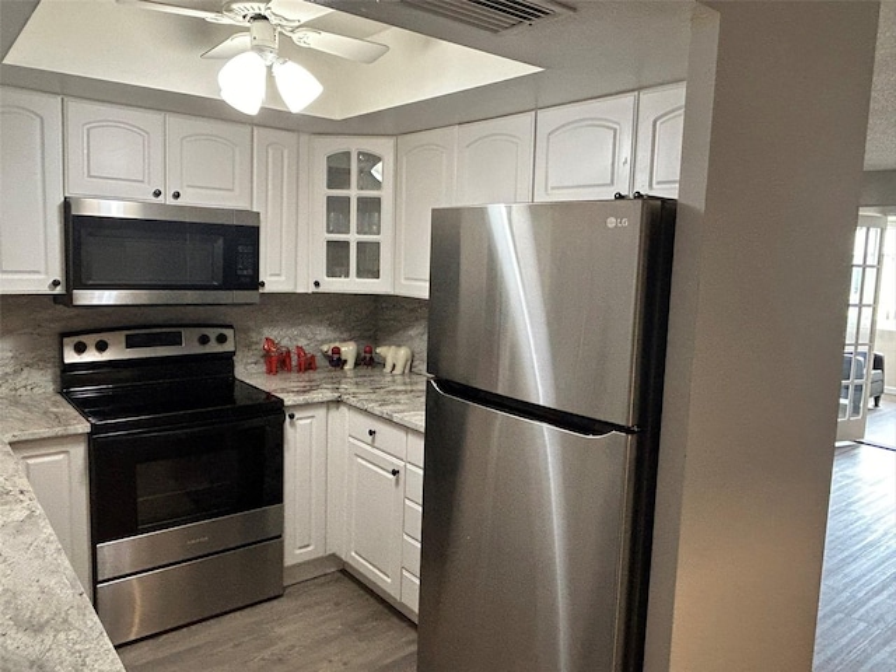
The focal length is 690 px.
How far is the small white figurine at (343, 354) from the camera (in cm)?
357.8
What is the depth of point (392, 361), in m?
3.527
